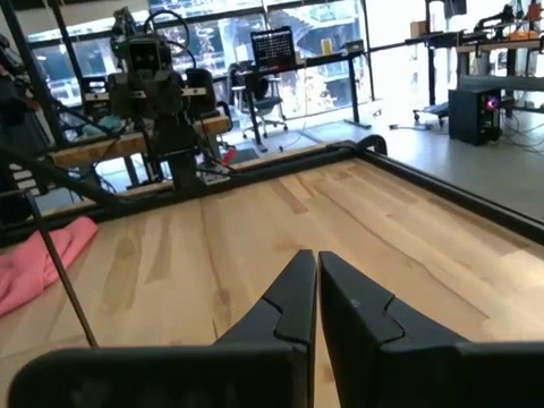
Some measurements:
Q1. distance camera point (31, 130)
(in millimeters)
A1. 2583mm

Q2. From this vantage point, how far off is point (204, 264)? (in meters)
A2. 0.497m

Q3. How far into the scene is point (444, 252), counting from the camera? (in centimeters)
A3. 41.7cm

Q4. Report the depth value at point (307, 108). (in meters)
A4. 4.812m

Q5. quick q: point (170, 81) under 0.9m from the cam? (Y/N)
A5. Y

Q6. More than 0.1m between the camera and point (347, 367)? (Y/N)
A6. N

